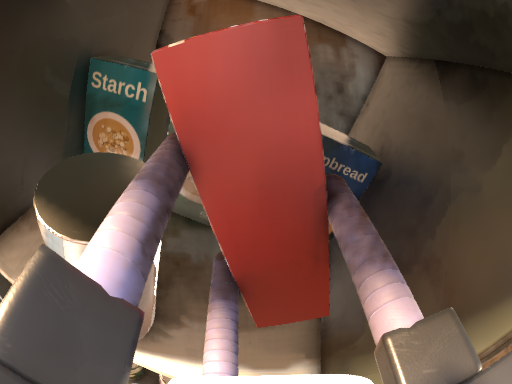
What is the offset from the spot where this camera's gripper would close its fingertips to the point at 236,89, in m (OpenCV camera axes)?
(-0.002, -0.039, -0.060)

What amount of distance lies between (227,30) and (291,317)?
0.556 ft

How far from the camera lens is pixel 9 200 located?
192 millimetres

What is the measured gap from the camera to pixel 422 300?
140 mm

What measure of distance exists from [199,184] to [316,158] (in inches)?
1.90

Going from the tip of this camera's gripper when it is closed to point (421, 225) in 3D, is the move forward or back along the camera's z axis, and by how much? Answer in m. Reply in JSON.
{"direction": "forward", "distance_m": 0.034}

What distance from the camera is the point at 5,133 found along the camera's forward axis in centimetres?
16.1

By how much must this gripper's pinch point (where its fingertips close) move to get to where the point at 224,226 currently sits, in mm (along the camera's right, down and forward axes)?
(-9, 12, -29)

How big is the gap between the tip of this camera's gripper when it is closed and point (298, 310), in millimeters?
84

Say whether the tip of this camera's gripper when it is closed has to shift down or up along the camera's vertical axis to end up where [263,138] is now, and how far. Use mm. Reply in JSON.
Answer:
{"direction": "up", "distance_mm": 23}

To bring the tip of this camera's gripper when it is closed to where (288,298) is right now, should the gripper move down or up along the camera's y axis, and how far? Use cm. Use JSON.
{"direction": "down", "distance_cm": 6.3}

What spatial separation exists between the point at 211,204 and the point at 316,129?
53 millimetres

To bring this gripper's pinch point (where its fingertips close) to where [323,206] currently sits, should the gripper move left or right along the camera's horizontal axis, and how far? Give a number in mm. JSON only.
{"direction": "right", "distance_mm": 35}

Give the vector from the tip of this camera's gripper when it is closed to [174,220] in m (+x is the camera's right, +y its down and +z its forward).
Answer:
(-0.107, 0.036, 0.188)

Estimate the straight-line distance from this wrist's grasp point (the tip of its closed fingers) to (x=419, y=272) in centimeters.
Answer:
14.5

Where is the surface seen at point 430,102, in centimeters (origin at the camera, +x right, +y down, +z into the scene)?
(18.4, -9.4, 20.5)

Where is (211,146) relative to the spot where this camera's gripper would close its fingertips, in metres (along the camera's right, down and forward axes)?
(-0.012, -0.020, -0.049)

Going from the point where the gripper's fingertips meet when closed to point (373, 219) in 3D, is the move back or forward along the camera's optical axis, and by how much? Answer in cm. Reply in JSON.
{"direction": "forward", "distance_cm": 11.6}

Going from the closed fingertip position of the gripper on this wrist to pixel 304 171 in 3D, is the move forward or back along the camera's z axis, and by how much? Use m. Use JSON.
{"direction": "back", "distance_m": 0.043}

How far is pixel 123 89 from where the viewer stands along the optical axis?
10.08 inches
